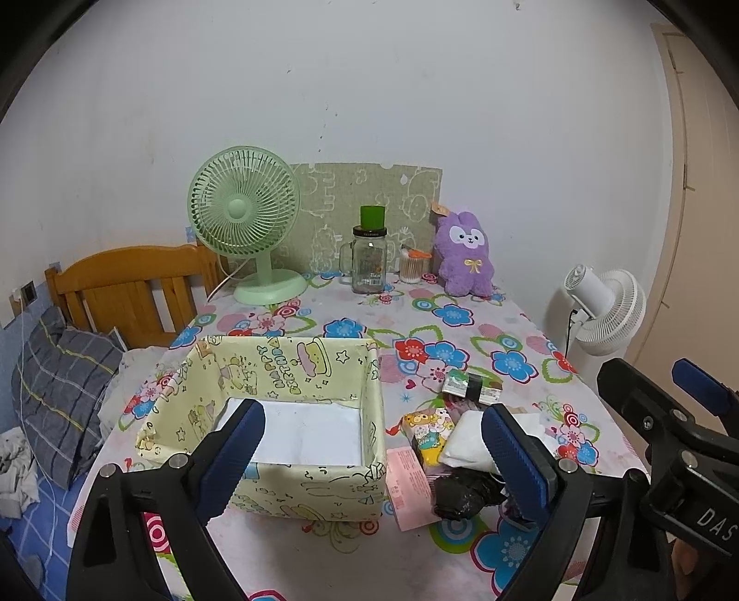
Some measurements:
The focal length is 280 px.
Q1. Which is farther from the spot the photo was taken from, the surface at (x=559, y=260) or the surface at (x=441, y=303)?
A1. The surface at (x=559, y=260)

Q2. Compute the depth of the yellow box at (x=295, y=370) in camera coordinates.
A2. Around 11.8 in

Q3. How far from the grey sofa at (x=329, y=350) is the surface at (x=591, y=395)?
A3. Grey sofa not visible

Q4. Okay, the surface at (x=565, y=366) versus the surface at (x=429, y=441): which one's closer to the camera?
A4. The surface at (x=429, y=441)

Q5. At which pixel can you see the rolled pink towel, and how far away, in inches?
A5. Not visible

